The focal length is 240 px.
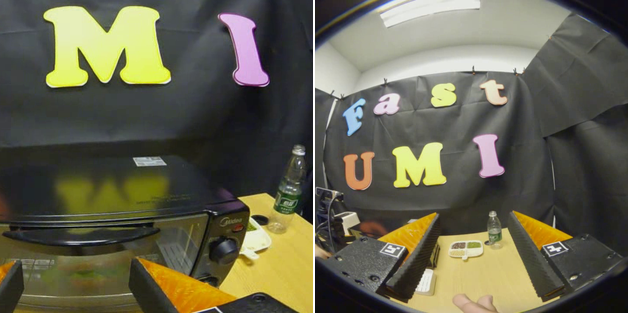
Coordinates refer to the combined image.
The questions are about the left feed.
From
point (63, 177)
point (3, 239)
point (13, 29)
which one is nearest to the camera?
point (3, 239)

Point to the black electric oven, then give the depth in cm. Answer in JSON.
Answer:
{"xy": [89, 217], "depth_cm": 19.2}

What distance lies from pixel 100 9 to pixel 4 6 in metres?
0.289

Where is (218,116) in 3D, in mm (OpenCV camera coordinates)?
(188, -129, 671)

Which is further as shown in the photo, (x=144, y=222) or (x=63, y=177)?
(x=63, y=177)

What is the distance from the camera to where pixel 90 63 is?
1.842 ft

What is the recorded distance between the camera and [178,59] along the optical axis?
631 mm

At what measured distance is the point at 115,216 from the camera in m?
0.198

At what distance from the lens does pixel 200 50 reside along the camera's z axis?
25.30 inches

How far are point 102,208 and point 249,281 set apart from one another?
305 millimetres

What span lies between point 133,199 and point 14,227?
0.121 m

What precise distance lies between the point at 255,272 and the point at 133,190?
11.61 inches

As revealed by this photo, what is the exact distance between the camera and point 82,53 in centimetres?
55.2

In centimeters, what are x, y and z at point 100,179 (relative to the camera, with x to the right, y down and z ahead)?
(-7.1, 3.3, 29.2)

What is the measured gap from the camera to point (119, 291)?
22.4cm

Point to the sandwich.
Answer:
(89, 275)

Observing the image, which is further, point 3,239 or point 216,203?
point 216,203

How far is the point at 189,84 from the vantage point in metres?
0.636

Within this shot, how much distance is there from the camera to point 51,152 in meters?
0.543
